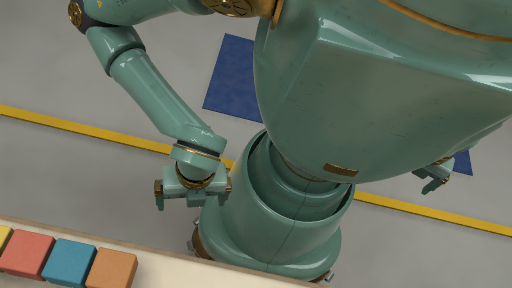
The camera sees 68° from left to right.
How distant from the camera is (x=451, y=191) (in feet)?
5.648

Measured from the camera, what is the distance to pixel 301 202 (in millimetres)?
881

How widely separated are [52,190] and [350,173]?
1159 millimetres

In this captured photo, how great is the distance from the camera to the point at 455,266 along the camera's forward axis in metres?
1.531

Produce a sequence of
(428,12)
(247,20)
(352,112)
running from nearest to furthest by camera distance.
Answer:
(428,12) < (352,112) < (247,20)

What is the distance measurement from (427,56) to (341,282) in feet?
3.834

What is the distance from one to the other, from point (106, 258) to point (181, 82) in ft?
4.237

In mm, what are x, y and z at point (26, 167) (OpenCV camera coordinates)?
(-849, 87, 1406)

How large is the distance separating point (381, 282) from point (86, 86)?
1446 mm

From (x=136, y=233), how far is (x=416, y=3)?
1.231 meters

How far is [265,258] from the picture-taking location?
109.5 cm

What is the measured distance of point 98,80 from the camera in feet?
5.471

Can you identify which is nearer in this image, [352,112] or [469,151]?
[352,112]

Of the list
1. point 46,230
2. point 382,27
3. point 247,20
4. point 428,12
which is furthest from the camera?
point 247,20

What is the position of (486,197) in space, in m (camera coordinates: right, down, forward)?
(1.057, 0.245, 1.742)

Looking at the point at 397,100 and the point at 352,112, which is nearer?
the point at 397,100

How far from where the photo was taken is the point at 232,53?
1895 mm

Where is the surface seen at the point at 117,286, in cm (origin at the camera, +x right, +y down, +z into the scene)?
(-19.3, 19.8, 52.9)

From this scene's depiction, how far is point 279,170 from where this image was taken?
35.35 inches

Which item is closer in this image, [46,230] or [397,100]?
[397,100]

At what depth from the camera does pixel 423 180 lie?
1724mm

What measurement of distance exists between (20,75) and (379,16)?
1.654 meters

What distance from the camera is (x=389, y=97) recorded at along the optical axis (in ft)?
1.584
